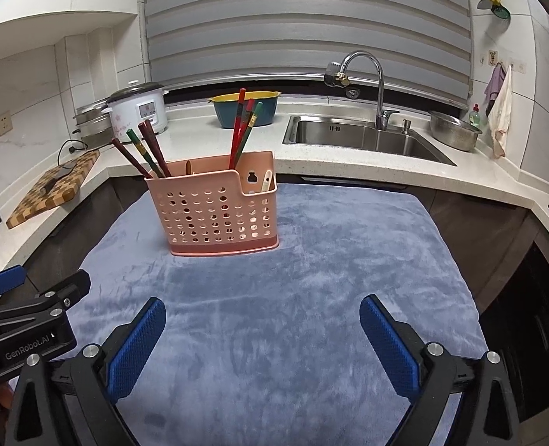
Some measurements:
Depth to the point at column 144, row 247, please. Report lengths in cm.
40.0cm

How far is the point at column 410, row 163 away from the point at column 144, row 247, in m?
0.675m

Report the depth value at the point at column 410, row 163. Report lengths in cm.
57.8cm

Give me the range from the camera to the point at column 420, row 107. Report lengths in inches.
38.4in

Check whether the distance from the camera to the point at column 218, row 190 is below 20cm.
no

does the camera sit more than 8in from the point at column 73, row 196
yes

